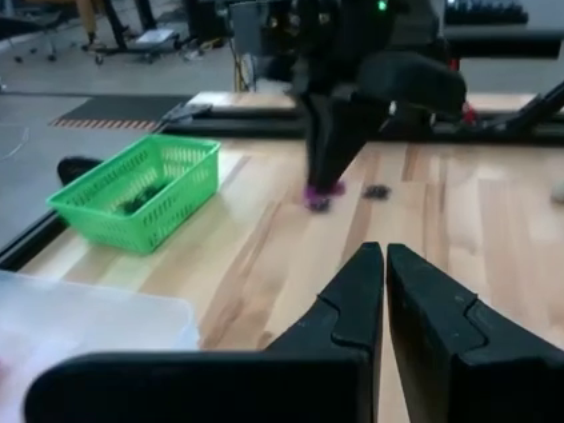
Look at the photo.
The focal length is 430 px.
1. Is the green bin at (x=134, y=190) more than 91 millimetres in width?
Yes
